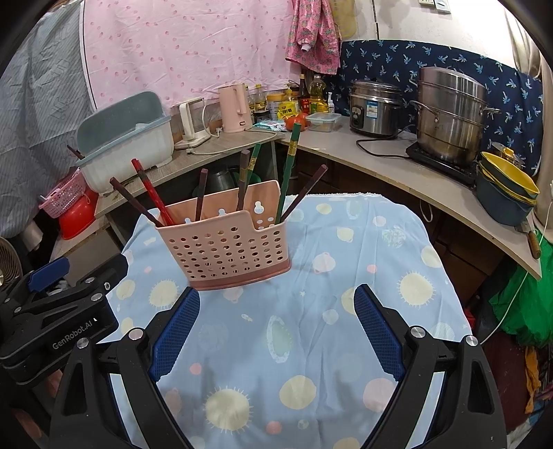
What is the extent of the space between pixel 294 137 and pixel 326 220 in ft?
0.820

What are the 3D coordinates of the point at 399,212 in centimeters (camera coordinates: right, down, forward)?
(27.1, -4.3, 42.5)

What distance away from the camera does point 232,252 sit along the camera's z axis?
313mm

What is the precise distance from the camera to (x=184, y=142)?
852 millimetres

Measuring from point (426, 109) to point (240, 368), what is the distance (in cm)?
83.3

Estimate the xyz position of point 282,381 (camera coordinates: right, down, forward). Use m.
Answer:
(0.006, 0.193, 0.230)

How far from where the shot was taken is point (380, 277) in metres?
0.329

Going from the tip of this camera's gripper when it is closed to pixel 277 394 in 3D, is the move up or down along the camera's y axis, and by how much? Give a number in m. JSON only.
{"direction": "down", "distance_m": 0.171}

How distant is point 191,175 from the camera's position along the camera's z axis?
101.2cm

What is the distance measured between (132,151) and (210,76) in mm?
579

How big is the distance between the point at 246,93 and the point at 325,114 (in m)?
0.406

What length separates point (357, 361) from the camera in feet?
0.770

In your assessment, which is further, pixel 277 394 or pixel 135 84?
pixel 135 84

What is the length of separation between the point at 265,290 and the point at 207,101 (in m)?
1.003

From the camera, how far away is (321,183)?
963mm

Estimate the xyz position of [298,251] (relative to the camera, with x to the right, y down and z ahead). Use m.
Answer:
(0.038, 0.037, 0.399)

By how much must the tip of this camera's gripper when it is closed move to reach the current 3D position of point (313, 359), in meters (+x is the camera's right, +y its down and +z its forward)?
(0.047, 0.134, 0.119)

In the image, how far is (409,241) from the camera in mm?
365

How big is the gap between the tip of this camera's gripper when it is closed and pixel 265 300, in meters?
0.214

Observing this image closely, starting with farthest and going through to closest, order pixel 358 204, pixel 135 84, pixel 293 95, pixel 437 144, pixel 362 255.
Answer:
pixel 293 95 > pixel 135 84 > pixel 437 144 > pixel 358 204 > pixel 362 255

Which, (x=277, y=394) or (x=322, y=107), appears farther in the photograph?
(x=322, y=107)

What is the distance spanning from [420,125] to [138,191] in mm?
997

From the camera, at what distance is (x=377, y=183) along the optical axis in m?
0.648

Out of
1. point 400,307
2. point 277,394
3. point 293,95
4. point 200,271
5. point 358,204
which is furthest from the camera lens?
point 293,95

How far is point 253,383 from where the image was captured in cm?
22.9

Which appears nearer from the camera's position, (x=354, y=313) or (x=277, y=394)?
(x=277, y=394)

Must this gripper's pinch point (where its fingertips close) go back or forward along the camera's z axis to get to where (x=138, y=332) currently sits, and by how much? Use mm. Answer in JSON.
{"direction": "back", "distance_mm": 63}
